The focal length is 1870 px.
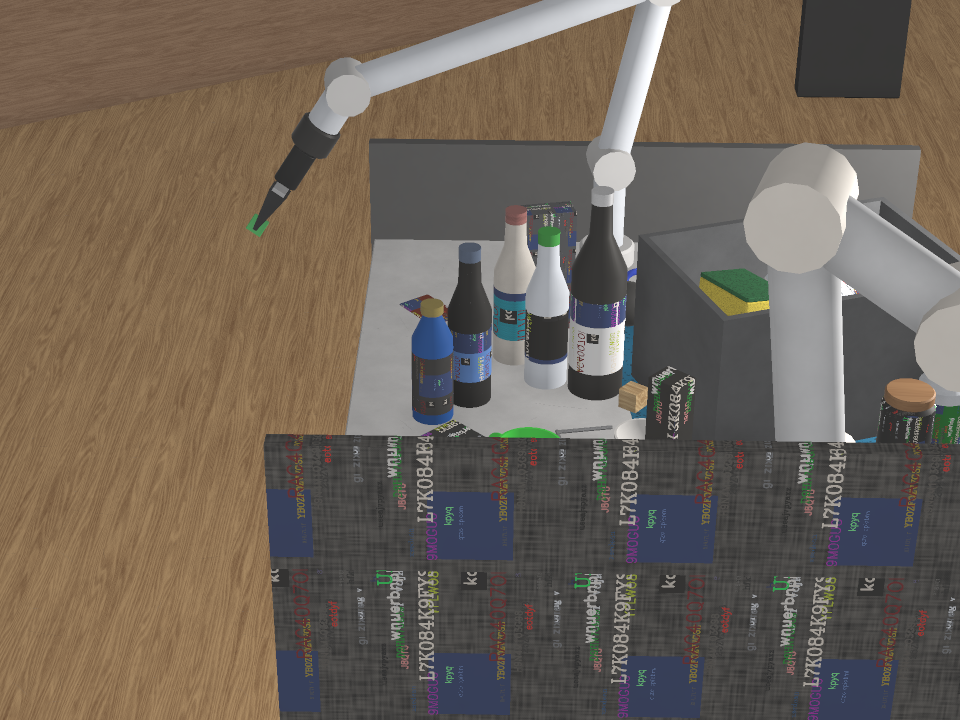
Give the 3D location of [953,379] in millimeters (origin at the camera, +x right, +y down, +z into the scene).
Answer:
(515, 21, 2031)

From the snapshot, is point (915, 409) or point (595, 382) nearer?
point (915, 409)

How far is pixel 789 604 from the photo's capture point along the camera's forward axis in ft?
5.938

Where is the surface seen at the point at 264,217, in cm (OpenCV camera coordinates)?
(-32.6, -21.5, 282.4)

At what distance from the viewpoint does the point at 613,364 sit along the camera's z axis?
257.0 centimetres

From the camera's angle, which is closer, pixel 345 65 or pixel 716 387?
pixel 716 387

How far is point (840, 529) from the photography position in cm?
176.6

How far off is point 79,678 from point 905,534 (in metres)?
1.980

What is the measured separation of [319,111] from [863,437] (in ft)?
3.017

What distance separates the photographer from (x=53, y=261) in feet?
15.721

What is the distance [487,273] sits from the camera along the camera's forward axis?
292.5 centimetres

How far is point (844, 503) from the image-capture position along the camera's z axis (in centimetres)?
175.1

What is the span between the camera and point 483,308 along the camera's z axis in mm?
2507

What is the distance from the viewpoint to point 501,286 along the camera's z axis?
8.590 feet

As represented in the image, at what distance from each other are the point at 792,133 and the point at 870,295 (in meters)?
3.591

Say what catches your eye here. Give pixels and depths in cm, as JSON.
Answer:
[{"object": "sponge", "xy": [735, 290], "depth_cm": 245.0}]

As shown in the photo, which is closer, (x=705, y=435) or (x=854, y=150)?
(x=705, y=435)

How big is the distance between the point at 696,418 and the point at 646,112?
3.347 m
